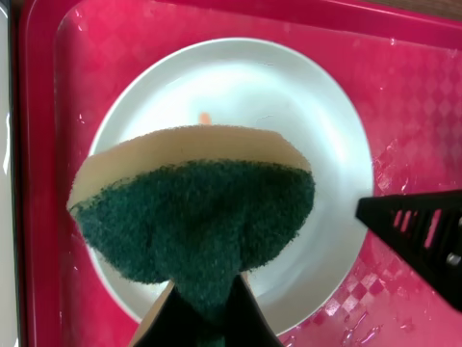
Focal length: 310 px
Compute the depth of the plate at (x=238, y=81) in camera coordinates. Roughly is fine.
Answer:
About 19 centimetres.
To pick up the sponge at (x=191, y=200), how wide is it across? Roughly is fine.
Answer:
About 5 centimetres.
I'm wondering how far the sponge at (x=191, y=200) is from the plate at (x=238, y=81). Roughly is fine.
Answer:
About 14 centimetres.
